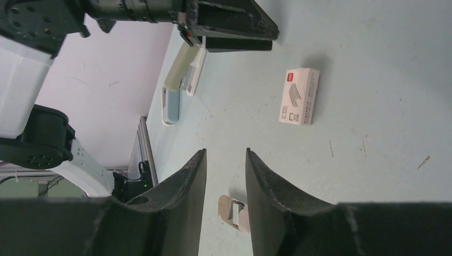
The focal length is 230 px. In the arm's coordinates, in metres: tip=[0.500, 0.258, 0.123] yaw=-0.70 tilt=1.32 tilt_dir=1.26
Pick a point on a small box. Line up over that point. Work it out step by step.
Small box: pixel (301, 77)
Going straight down, the gripper lands at: (327, 160)
Offset right in the image ≈ -0.006 m
Offset up in the image ≈ 0.079 m
Image right, in the arm's axes = (cos(yaw), sin(yaw)) = (cos(-0.70), sin(-0.70)) = (0.765, -0.644)
Image up, in the arm's axes = (-sin(yaw), cos(yaw)) = (0.644, 0.765)
Move = offset right × image right + offset up × image up = -0.006 × (0.765, -0.644) + 0.079 × (0.644, 0.765) = (0.046, 0.064) m
Goal = tip + move = (0.500, 0.258) + (0.046, 0.064) = (0.546, 0.322) m
Length of the move = √(0.046² + 0.064²) = 0.079 m
Lined up before the move (within 0.02 m)? 0.079 ≥ 0.02, so no
